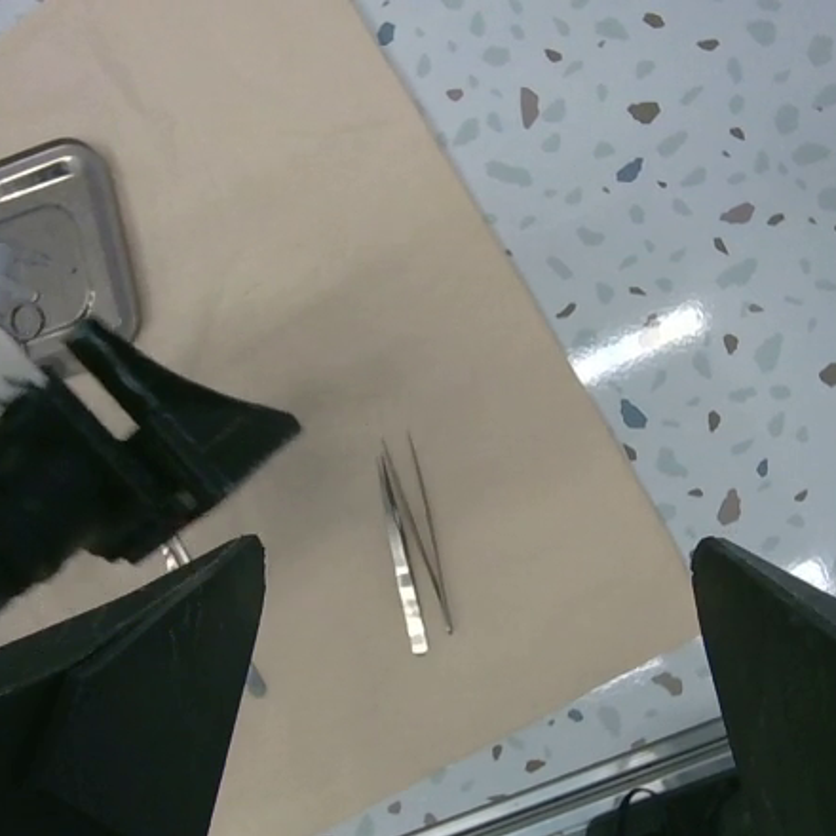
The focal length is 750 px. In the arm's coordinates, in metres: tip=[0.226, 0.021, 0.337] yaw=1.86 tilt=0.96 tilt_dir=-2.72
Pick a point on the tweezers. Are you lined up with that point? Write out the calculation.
Tweezers: at (396, 531)
Spot straight below the gripper: (578, 531)
Error right in the image ~ -0.117 m
Error up in the image ~ -0.001 m
Image right, in the arm's axes = (cos(yaw), sin(yaw)) = (cos(1.86), sin(1.86)) = (-0.285, 0.958)
Image up, in the arm's axes = (-sin(yaw), cos(yaw)) = (-0.958, -0.285)
Move = error right * image right + error up * image up = -0.117 * (-0.285, 0.958) + (-0.001) * (-0.958, -0.285) = (0.034, -0.112) m
Target = tip + move = (0.226, 0.021) + (0.034, -0.112) = (0.260, -0.091) m
Distance to move = sqrt(0.034**2 + (-0.112)**2) = 0.117 m
Lined up (within 0.02 m)? 0.117 >= 0.02, so no
